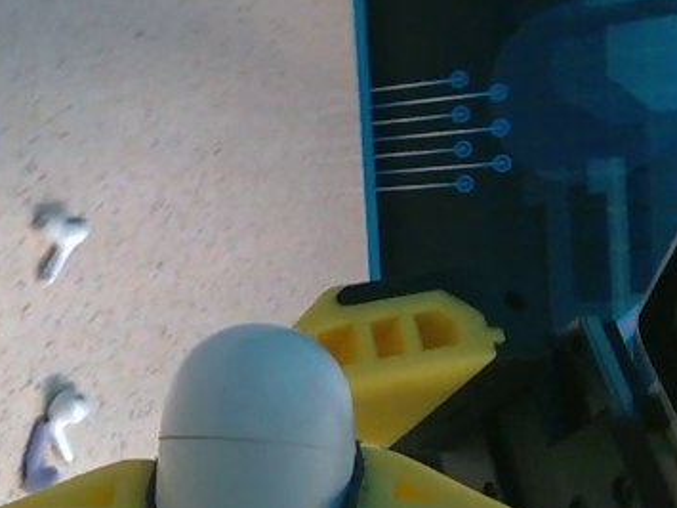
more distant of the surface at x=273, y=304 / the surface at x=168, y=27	the surface at x=273, y=304
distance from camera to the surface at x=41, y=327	317 millimeters
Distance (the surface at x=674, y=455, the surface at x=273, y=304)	399 millimeters
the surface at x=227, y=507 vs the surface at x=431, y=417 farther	the surface at x=431, y=417
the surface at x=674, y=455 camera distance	174 millimeters
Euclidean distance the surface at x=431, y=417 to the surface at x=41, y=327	196 millimeters
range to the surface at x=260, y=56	543 millimeters
